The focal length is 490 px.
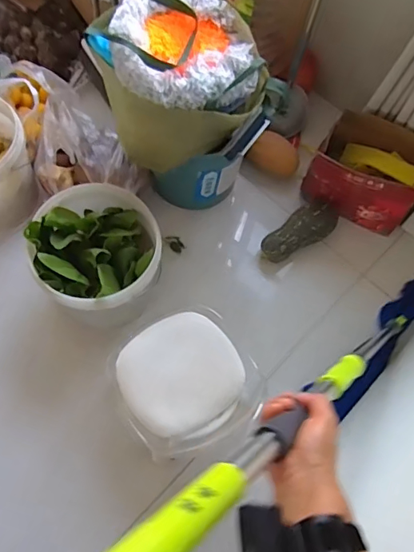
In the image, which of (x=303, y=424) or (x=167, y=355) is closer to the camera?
(x=303, y=424)

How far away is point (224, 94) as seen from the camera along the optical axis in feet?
3.024

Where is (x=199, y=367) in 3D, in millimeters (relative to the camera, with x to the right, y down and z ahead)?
(-16, 188, 987)

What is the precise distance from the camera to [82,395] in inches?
47.92

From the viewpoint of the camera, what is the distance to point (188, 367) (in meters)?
0.988

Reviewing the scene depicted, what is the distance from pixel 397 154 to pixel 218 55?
559 mm

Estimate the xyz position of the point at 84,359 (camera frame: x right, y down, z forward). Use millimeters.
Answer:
(-313, 214, 1216)

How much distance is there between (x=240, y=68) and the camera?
36.71 inches

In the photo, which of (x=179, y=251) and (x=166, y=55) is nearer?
(x=166, y=55)

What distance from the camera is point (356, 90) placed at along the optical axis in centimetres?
139.7

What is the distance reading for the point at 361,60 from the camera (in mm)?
1352

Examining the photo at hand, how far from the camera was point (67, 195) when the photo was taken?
3.503 feet

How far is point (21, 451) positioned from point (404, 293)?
1.049 meters

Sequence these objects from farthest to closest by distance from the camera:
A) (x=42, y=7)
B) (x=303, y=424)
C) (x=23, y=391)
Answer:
(x=42, y=7) → (x=23, y=391) → (x=303, y=424)

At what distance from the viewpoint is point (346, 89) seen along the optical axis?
4.641 feet

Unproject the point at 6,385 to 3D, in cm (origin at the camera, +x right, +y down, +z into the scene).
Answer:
(-50.2, 27.5, 118.4)

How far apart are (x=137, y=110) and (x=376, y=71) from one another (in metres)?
0.701

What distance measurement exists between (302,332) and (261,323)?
0.108 m

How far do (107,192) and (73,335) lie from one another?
0.370m

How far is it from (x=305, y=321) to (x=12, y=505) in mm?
867

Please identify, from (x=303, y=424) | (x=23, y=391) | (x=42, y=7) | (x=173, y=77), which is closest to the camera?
(x=303, y=424)

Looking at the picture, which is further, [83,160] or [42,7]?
[42,7]

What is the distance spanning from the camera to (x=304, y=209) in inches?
49.76
